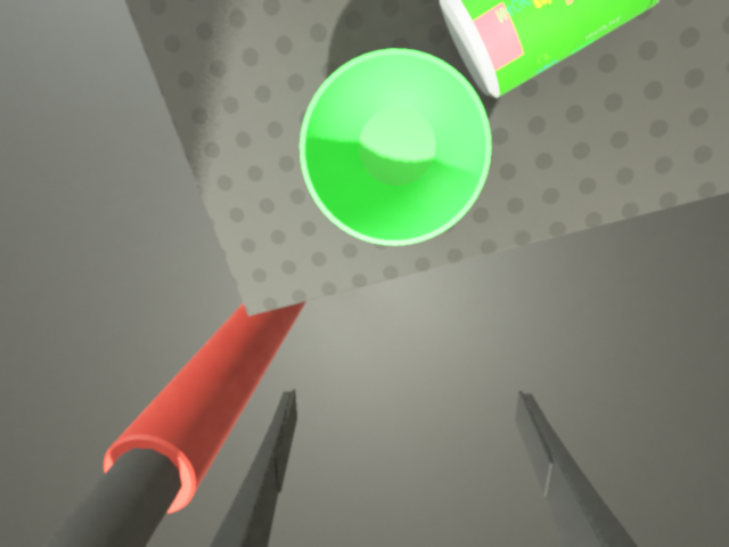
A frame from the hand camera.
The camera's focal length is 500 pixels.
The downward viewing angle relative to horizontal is 72 deg.
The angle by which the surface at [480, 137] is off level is 80 deg.
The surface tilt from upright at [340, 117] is 35 deg.
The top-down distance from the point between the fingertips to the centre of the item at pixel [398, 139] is 2.7 inches.
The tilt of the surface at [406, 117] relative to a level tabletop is 0 deg.
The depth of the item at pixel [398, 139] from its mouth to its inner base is 2.3 inches.
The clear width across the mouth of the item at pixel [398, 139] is 4.5 inches.
